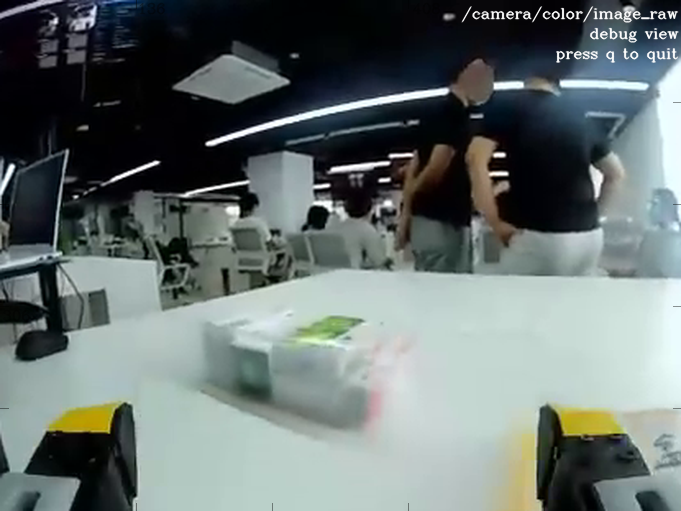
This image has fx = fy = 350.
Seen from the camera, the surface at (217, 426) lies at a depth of 27.3 cm.
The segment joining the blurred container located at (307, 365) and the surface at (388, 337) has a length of 10.6 cm.
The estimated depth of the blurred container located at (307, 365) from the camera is 30.3 cm.
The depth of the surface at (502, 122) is 113.1 cm.
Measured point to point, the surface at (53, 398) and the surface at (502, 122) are 143.1 cm apart.
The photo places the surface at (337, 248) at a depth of 266.0 cm.
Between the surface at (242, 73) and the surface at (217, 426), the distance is 344.9 cm.
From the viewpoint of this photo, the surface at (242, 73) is 298.8 cm away.
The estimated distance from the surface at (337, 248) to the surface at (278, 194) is 274.8 cm.
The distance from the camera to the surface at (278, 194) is 510.7 cm.
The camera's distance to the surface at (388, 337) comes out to 36.9 cm.
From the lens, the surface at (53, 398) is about 26.6 cm away.
